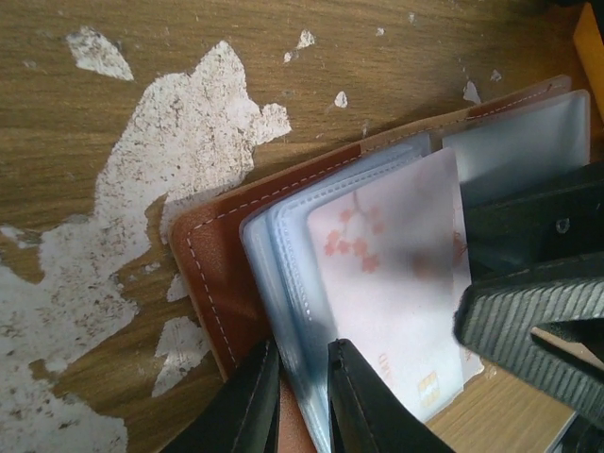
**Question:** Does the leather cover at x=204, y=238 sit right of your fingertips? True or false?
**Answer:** false

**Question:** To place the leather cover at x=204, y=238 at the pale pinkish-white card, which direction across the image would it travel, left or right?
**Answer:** right

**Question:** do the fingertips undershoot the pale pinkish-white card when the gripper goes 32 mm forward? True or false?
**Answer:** false

